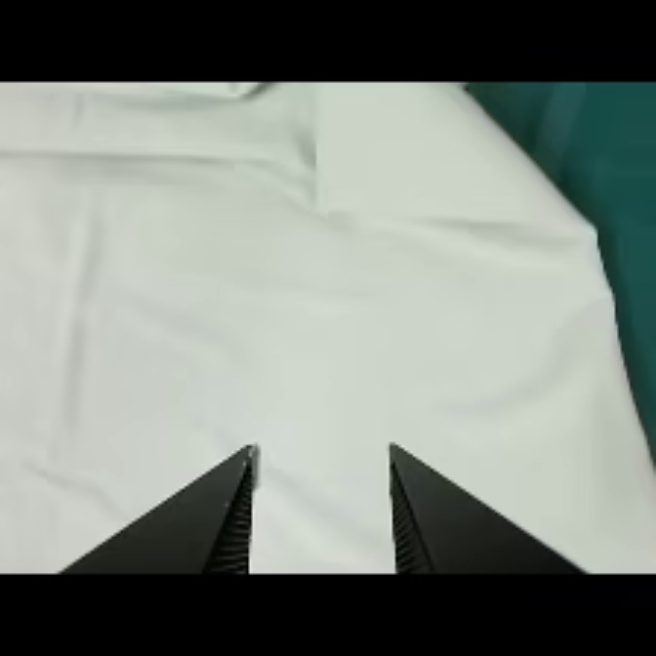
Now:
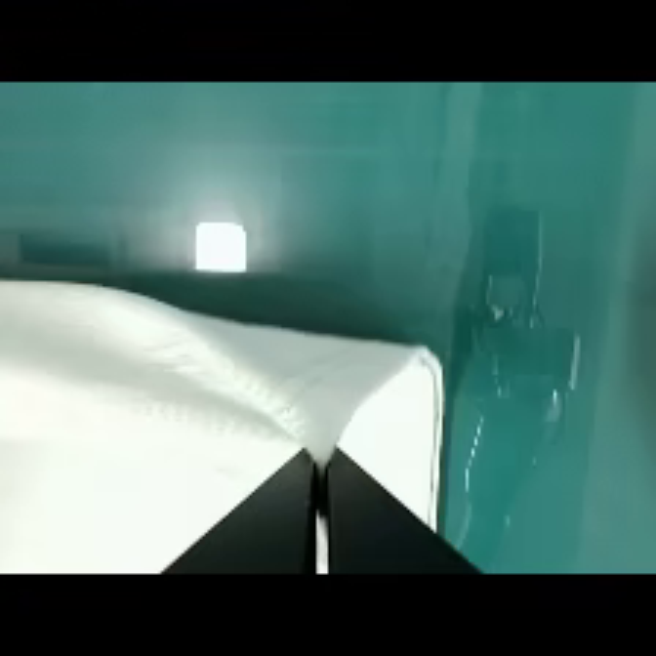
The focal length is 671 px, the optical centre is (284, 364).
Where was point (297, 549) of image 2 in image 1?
on the gripper
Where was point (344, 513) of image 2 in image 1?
on the gripper
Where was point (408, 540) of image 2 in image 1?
on the gripper
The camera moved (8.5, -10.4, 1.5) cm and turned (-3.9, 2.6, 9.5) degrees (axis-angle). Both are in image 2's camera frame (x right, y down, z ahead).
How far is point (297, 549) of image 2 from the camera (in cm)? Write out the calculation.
Same point in image 1: it moves with the camera, so can't triangulate
Depth: about 11.9 cm
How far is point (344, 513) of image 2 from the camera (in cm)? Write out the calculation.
Same point in image 1: it moves with the camera, so can't triangulate
Depth: about 12.6 cm
